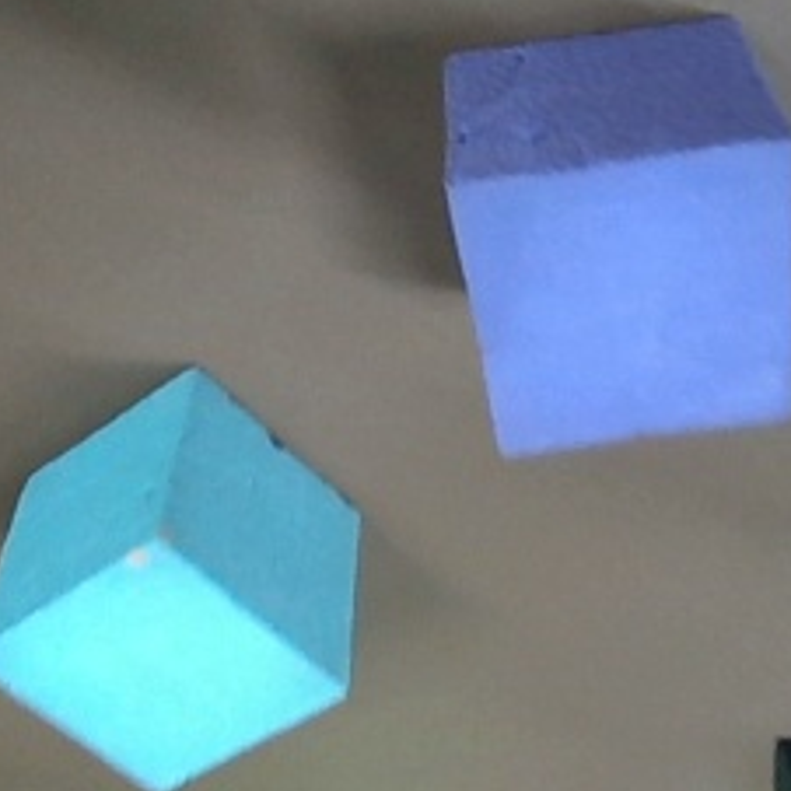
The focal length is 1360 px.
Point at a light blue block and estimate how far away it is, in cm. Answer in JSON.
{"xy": [169, 600], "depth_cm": 28.7}
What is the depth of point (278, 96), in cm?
28.9
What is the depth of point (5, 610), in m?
0.297
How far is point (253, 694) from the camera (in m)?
0.304
